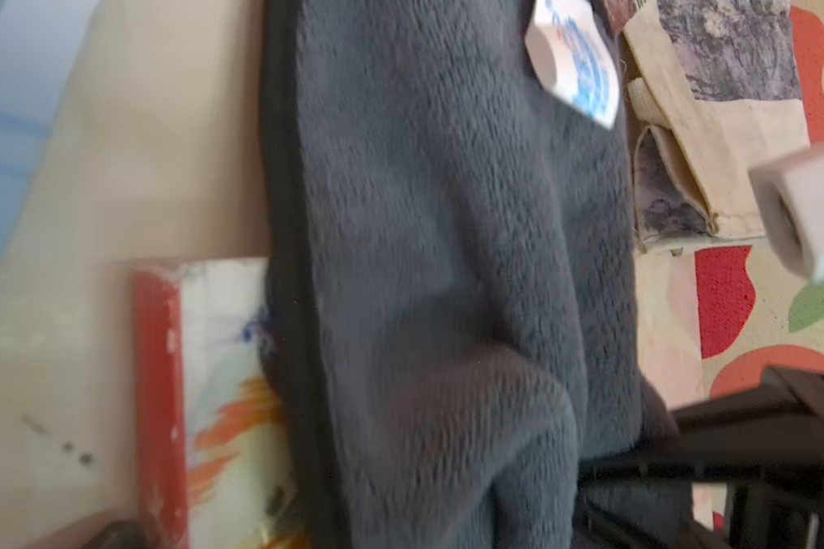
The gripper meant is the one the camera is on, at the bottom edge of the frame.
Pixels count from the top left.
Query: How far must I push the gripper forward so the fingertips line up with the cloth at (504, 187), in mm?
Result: approximately 58 millimetres
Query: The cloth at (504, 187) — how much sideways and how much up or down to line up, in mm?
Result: right: 23 millimetres, up: 40 millimetres
